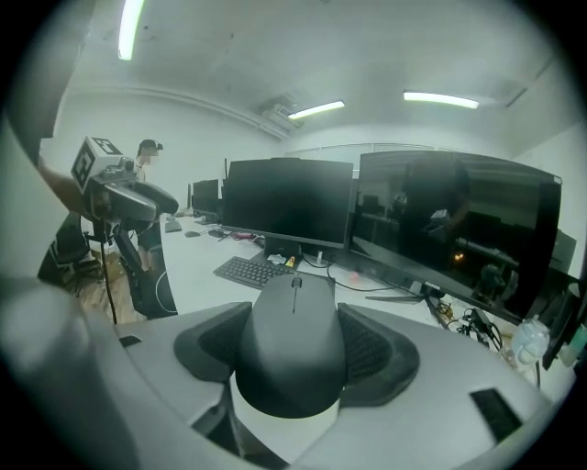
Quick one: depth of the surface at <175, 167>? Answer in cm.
About 196.9 cm.
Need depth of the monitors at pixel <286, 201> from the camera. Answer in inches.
About 20.9 in.
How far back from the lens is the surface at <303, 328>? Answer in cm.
About 8.3 cm.
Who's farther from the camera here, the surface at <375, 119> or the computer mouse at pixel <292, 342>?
The surface at <375, 119>.
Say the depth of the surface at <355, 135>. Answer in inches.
About 97.2 in.
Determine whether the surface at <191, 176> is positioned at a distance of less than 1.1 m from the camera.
Nope.
